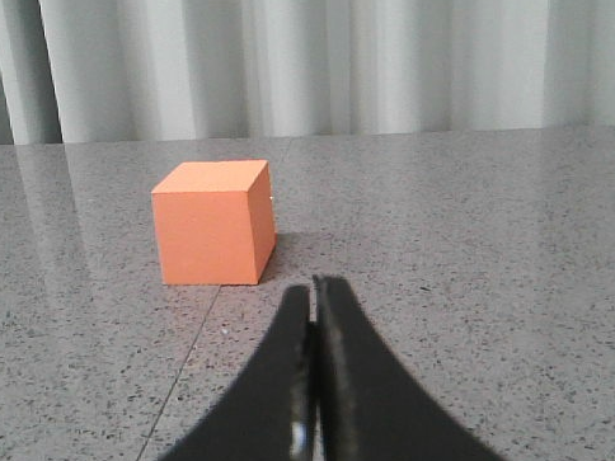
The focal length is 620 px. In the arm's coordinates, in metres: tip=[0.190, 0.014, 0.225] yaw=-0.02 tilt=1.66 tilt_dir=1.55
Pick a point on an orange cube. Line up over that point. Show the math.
Orange cube: at (215, 221)
Where the gripper would land: below the image
Offset right in the image ~ -0.065 m
Offset up in the image ~ 0.252 m
Image right, in the arm's axes = (cos(yaw), sin(yaw)) = (cos(-0.02), sin(-0.02)) = (1.000, -0.020)
Image up, in the arm's axes = (-sin(yaw), cos(yaw)) = (0.020, 1.000)
Move = offset right * image right + offset up * image up = -0.065 * (1.000, -0.020) + 0.252 * (0.020, 1.000) = (-0.060, 0.253) m
New position = tip + move = (0.190, 0.014) + (-0.060, 0.253) = (0.130, 0.267) m
Length of the move = sqrt((-0.060)**2 + 0.253**2) = 0.260 m
Lined up already (within 0.02 m)? 0.260 >= 0.02, so no
